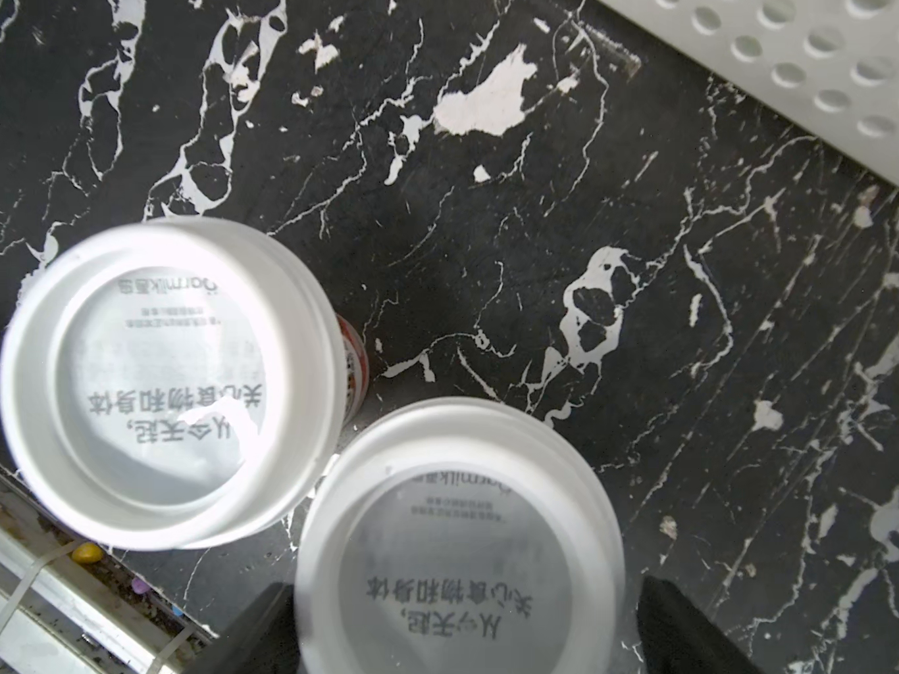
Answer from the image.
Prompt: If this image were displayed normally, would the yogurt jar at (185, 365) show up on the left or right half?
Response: left

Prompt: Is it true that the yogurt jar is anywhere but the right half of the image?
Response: yes

